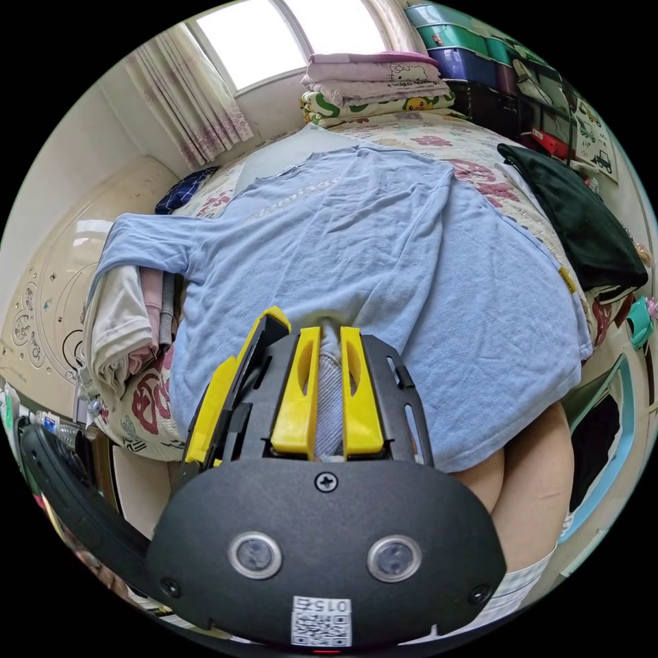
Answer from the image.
camera-to-pixel x=236, y=271 distance	304 mm
foreground pick, pixel x=462, y=266 vs pixel x=449, y=208	Pixel x=462, y=266
camera range to pixel x=410, y=203	258 mm
camera proximity pixel x=497, y=367 vs pixel x=287, y=190	Pixel x=497, y=367
